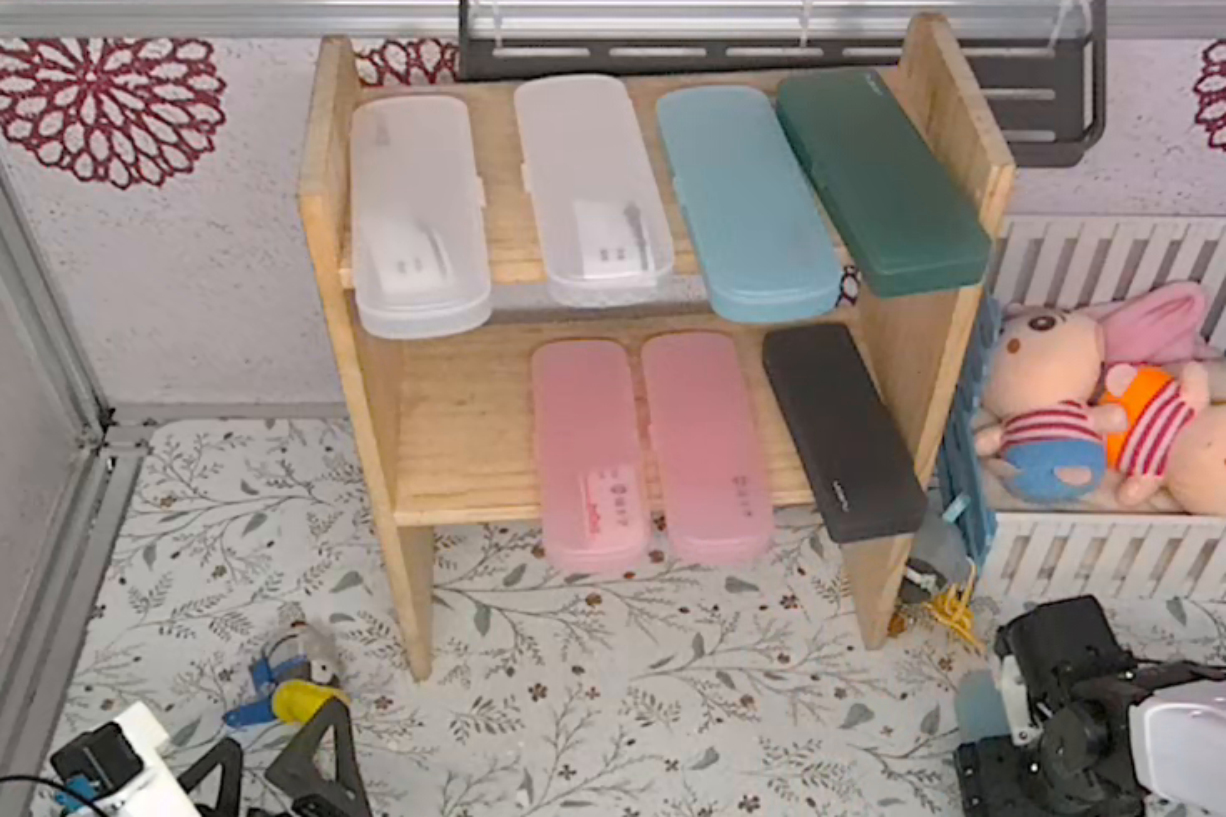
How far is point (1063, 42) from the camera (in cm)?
95.2
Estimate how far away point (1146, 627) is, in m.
1.07
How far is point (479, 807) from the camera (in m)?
0.97
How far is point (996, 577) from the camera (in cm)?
107.4
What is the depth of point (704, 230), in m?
0.71
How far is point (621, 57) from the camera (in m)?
0.98
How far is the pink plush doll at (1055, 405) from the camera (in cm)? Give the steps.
Endpoints: (1055, 309), (1055, 501)
Actual span ~ 16.9 cm
Span in the image = 501 - 309 = 192 px
Focal length ~ 1240 px
Distance from the camera = focal length * actual span / span in the image = 1240 * 16.9 / 192 = 109.1 cm
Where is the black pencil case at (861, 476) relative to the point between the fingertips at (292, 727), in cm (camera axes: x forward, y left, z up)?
13.9, -37.0, 15.8
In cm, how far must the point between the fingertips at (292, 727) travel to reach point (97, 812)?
14.5
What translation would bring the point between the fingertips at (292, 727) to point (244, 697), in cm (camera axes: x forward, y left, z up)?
26.7, 11.1, -1.9
